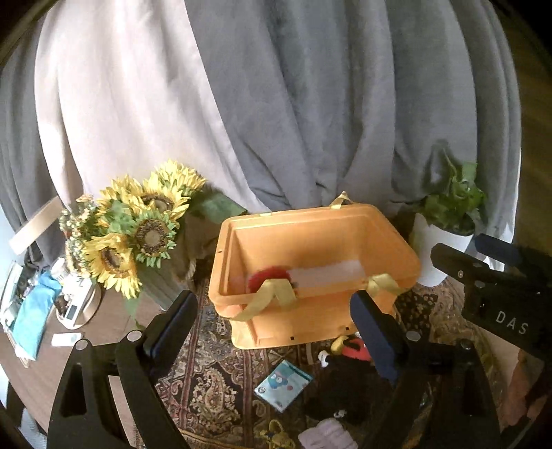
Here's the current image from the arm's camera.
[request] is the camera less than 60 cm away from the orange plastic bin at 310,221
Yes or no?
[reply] yes
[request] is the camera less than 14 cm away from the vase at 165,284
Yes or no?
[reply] no
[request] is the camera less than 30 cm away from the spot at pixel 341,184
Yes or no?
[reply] no
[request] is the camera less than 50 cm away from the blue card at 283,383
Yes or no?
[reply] yes
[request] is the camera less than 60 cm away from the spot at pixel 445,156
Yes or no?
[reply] yes
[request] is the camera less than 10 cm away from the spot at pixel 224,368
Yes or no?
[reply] no
